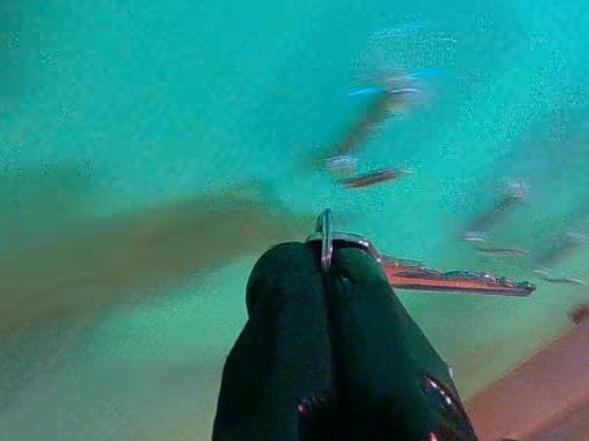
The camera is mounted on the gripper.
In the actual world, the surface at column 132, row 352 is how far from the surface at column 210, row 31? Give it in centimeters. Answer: Approximately 10.4 cm
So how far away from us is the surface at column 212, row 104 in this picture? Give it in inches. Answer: Approximately 3.5 in
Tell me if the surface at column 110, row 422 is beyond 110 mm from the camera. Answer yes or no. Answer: Yes
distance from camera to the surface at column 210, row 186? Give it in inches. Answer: Approximately 4.1 in
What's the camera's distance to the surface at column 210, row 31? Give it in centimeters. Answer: Approximately 7.8 cm
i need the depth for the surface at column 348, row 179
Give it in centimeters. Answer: Approximately 12.0 cm
